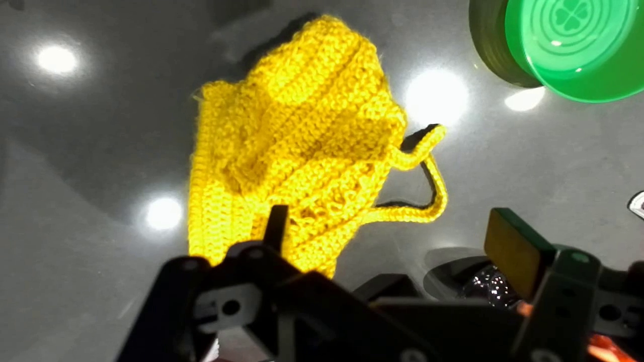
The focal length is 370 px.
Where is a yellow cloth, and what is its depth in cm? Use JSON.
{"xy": [300, 133], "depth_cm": 25.1}
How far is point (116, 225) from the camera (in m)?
0.330
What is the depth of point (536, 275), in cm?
12.7
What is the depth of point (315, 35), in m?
0.244
